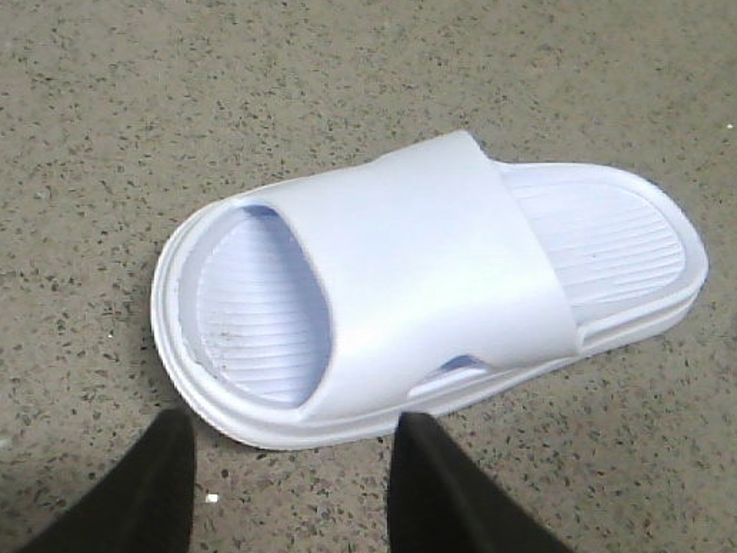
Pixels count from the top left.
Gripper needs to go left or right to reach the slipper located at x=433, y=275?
Relative to the end effector, the slipper located at x=433, y=275 falls on the right.
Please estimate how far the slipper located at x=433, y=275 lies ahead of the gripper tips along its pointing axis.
Counting only the direction the gripper points, the slipper located at x=433, y=275 is ahead of the jaw tips by 0.106 m.
